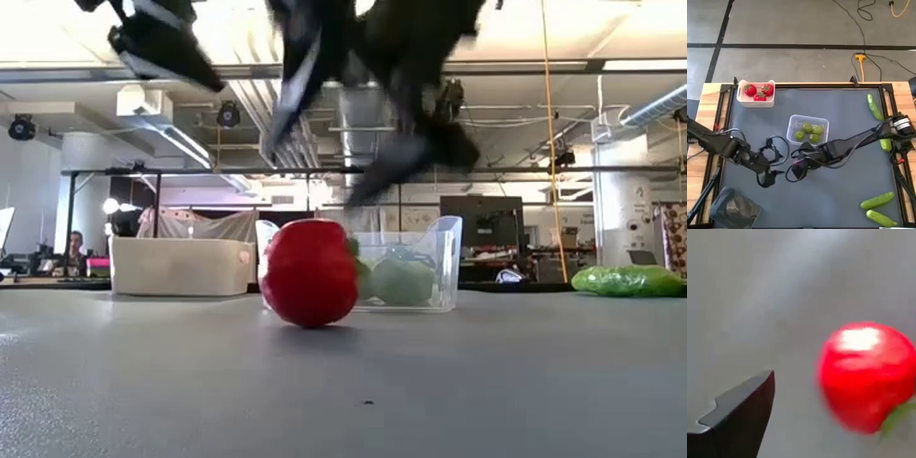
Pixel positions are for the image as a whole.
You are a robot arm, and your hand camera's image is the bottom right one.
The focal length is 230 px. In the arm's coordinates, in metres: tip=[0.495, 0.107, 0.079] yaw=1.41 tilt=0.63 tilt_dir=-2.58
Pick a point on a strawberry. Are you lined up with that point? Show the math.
Strawberry: pixel (866, 383)
Going straight down, the gripper lands at: (863, 381)
Gap right in the image ~ 0.001 m
Gap up in the image ~ -0.001 m
Image right, in the arm's axes = (cos(yaw), sin(yaw)) = (cos(1.41), sin(1.41)) = (0.160, 0.987)
Image up, in the arm's axes = (-sin(yaw), cos(yaw)) = (-0.987, 0.160)
Move = gap right * image right + gap up * image up = 0.001 * (0.160, 0.987) + (-0.001) * (-0.987, 0.160) = (0.001, 0.001) m
Target = tip + move = (0.495, 0.107) + (0.001, 0.001) = (0.496, 0.108) m
Length of the move = sqrt(0.001**2 + 0.001**2) = 0.001 m
Lined up (within 0.02 m)? 0.001 < 0.02, so yes
